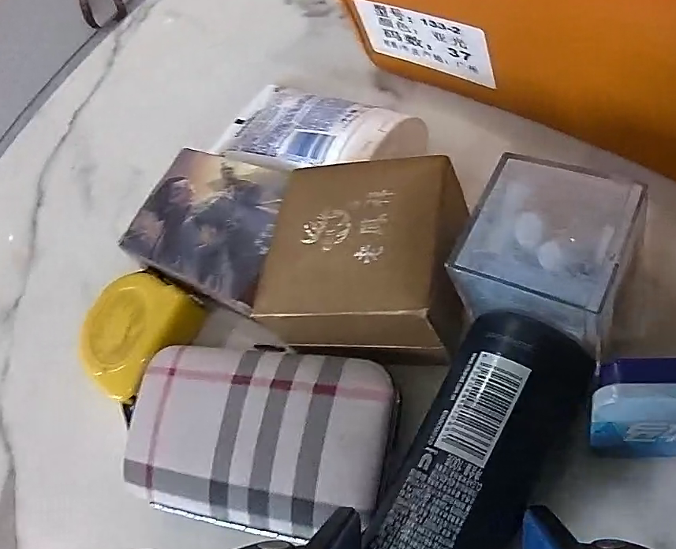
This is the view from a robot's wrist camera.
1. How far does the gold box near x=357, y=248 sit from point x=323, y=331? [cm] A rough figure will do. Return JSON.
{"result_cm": 3}
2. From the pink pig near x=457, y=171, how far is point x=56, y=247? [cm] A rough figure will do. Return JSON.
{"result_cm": null}
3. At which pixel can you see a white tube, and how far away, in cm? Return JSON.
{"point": [317, 126], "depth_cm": 24}
